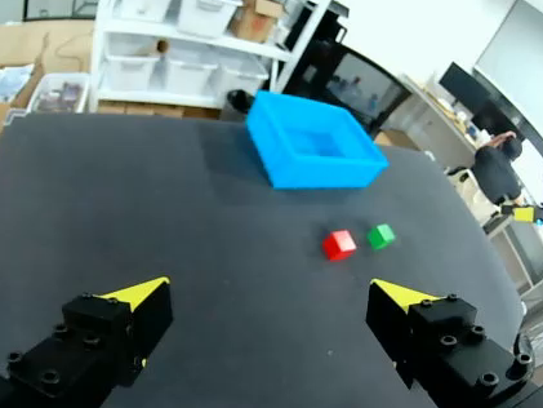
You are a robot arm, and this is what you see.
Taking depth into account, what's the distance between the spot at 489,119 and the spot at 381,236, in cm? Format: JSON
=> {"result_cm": 290}
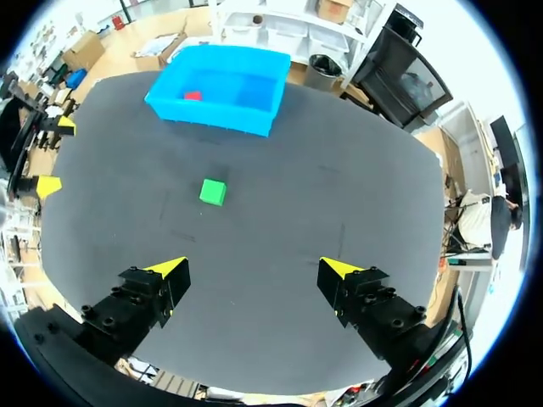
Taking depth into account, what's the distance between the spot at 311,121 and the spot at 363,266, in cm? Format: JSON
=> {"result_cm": 28}
